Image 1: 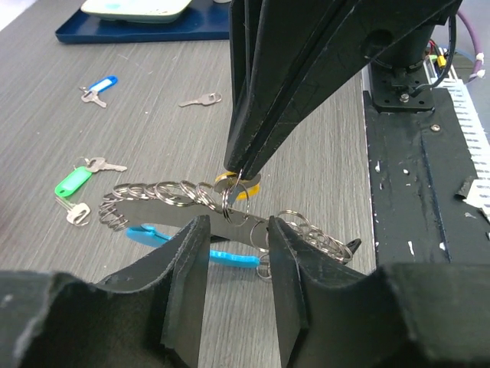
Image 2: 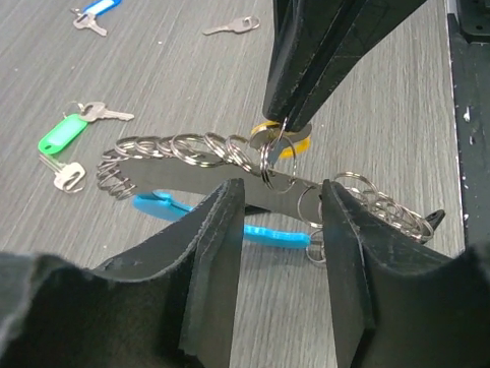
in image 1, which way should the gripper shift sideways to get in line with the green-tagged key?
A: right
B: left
B
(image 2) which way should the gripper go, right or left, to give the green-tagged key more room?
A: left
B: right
B
